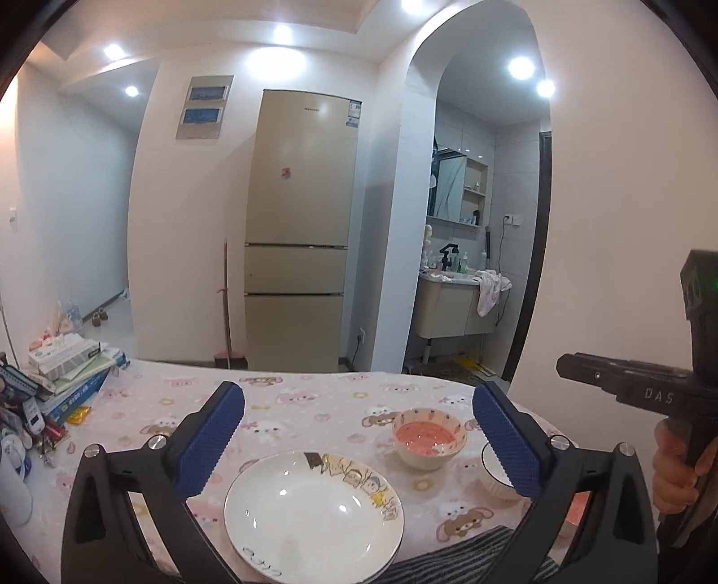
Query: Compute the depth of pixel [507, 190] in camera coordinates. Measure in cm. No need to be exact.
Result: 204
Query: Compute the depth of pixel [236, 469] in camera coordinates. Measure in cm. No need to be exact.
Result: 33
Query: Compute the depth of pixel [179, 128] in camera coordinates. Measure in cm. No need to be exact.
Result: 128
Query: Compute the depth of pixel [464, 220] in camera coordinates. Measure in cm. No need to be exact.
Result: 219
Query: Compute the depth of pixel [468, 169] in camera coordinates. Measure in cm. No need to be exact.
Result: 207
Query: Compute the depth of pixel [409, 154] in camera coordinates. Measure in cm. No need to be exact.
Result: 144
